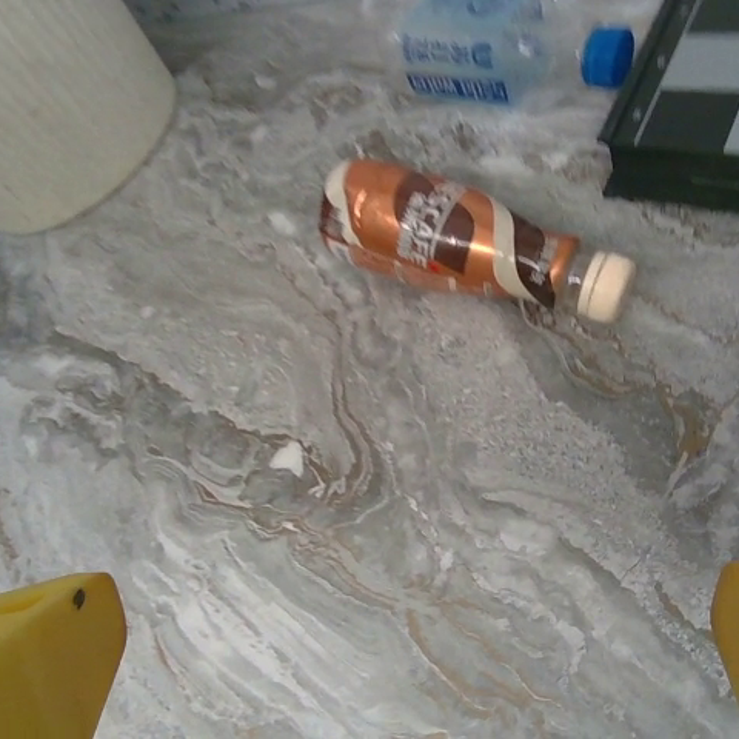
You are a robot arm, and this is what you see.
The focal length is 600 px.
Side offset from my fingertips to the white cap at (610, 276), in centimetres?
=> Right: 9.0 centimetres
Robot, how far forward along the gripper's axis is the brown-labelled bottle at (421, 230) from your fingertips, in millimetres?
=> 228 millimetres
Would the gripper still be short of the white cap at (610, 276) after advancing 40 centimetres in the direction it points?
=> No
